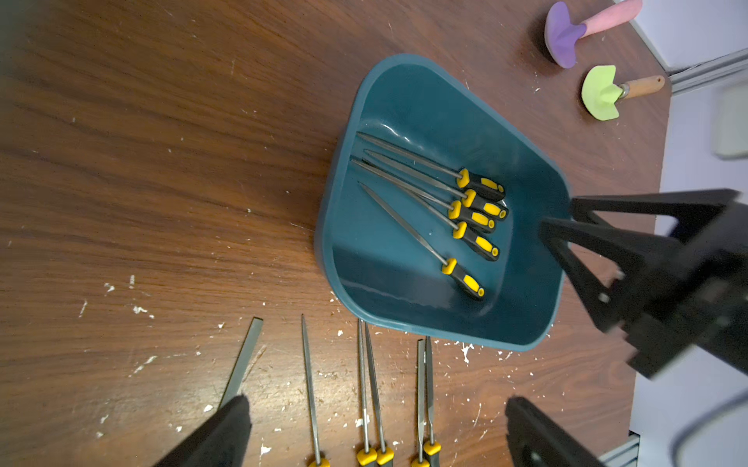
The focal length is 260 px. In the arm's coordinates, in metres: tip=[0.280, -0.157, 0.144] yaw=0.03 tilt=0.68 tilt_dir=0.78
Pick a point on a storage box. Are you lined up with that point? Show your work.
Storage box: at (408, 97)
Spot straight below the gripper: (290, 317)
Gap right in the picture ≈ 0.082 m
Gap up in the picture ≈ 0.161 m
Picture right, in the arm's axes = (cos(yaw), sin(yaw)) = (cos(0.03), sin(0.03)) = (1.000, 0.030)
Picture up, in the arm's axes = (-sin(yaw), cos(yaw)) = (-0.030, 1.000)
Move = gap right × picture right + gap up × picture up = 0.082 × (1.000, 0.030) + 0.161 × (-0.030, 1.000) = (0.077, 0.163) m
Goal = tip + move = (0.280, -0.157) + (0.077, 0.163) = (0.357, 0.006) m
Distance to move = √(0.077² + 0.163²) = 0.180 m
Lined up (within 0.02 m)? 0.180 ≥ 0.02, so no
